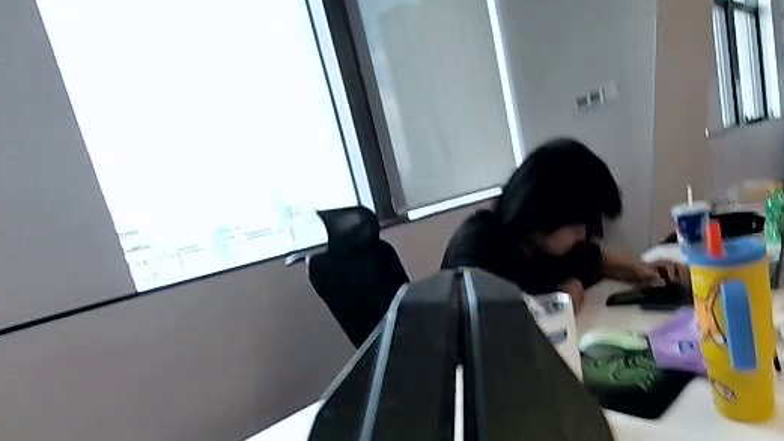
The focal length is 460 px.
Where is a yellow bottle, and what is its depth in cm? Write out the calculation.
Position in the image: (729, 277)
Edges: (725, 243), (751, 420)
Span in pixels = sqrt((751 - 725)^2 + (420 - 243)^2) = 179 px
Physical span ≈ 21.6 cm
Depth = focal length * physical span / span in pixels = 460 * 21.6 / 179 = 55.5 cm
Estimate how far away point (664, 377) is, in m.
0.70
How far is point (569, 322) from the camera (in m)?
0.60
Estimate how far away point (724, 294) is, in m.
0.52
